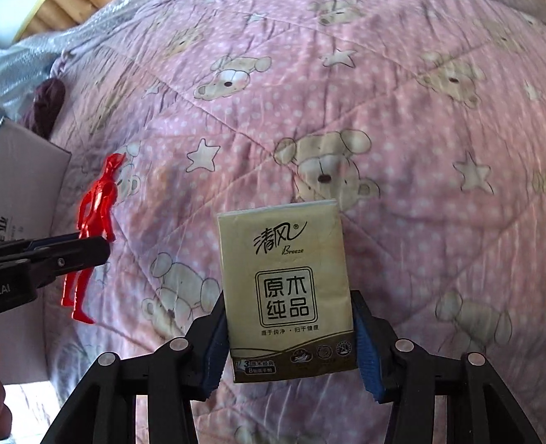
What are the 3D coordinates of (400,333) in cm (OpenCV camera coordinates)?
(6.4, 5.6, 10.8)

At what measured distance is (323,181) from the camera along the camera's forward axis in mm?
140

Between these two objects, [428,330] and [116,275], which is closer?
[428,330]

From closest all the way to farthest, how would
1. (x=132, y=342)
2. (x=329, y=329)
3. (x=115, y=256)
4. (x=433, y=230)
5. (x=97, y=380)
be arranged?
1. (x=97, y=380)
2. (x=329, y=329)
3. (x=433, y=230)
4. (x=132, y=342)
5. (x=115, y=256)

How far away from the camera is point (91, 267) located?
0.426 feet

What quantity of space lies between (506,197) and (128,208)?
267 mm

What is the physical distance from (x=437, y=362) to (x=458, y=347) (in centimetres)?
5.5

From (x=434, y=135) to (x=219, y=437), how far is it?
236 mm

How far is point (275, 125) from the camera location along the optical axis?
0.159m

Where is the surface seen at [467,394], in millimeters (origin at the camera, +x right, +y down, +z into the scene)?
(55, 50, 44)

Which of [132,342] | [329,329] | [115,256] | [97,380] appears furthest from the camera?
[115,256]

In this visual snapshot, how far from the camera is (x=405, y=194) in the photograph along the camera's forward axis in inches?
4.91

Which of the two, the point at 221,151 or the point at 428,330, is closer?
the point at 428,330

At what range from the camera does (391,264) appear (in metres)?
0.118

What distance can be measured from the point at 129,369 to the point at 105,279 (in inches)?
5.55

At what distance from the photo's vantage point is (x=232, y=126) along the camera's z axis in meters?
0.169

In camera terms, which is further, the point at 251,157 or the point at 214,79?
the point at 214,79

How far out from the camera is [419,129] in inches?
5.13

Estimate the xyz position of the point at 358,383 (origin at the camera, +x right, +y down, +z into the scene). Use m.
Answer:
(0.043, 0.084, 0.108)

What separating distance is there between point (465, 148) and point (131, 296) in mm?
247

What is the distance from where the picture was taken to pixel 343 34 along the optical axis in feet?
0.544

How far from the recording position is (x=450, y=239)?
0.112m
